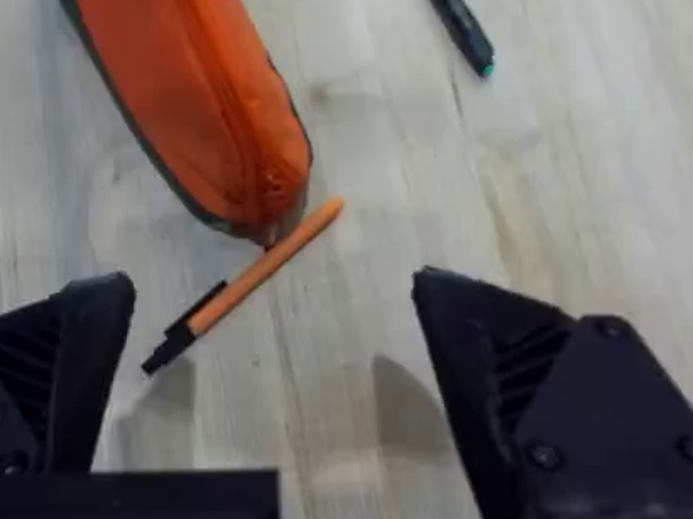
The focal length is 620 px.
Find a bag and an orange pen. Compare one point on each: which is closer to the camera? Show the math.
Bag: pixel (178, 85), depth ≈ 29.3 cm
Orange pen: pixel (249, 279), depth ≈ 34.2 cm
Compare the depths: 29.3 < 34.2
Answer: bag
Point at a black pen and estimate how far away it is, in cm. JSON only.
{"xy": [448, 9], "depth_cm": 38.7}
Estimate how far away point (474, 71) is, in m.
0.384
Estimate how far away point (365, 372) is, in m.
0.338
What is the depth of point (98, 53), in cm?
34.2
